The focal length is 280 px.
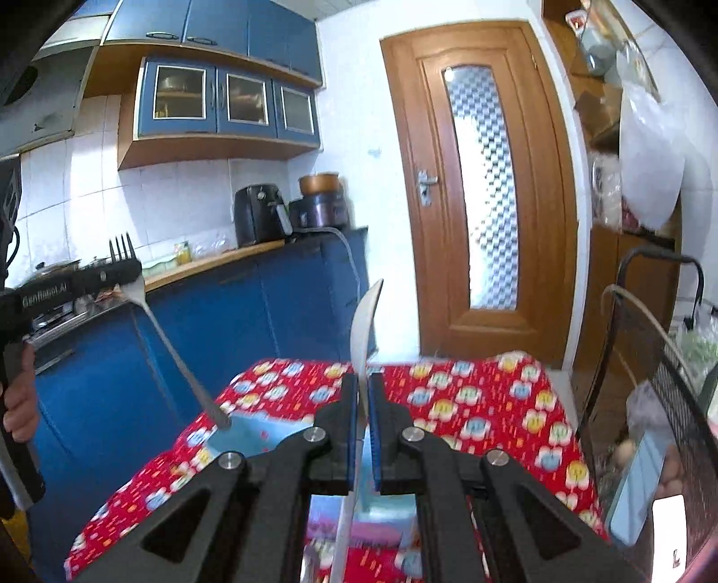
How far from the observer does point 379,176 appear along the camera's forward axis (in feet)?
4.441

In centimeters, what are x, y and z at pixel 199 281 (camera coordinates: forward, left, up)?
(70.9, 47.4, 9.0)

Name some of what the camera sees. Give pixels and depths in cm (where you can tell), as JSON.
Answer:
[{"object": "light blue utensil box", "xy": [245, 435], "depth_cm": 25.0}, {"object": "black wire rack", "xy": [664, 381]}, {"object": "white spoon", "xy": [366, 323], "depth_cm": 12.9}, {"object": "red flowered cloth", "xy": [471, 404], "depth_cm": 35.9}]

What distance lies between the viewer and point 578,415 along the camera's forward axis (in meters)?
0.834

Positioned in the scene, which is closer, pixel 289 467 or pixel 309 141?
pixel 289 467

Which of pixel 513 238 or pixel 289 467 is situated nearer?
pixel 289 467

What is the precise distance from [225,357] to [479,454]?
79.4 cm

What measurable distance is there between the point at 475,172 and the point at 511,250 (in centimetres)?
41.2

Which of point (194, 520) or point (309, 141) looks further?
point (309, 141)

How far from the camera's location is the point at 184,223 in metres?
1.066

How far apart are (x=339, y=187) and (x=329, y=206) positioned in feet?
0.498

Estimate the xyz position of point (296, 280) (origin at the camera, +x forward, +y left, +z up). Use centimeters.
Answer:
(108.5, 25.6, 12.6)

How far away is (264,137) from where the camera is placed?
1062 mm

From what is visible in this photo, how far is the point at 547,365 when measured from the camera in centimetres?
123.4

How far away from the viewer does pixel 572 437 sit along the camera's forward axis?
247mm

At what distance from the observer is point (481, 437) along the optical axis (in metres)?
0.296

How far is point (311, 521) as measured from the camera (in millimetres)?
183

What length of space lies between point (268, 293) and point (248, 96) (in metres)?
0.977
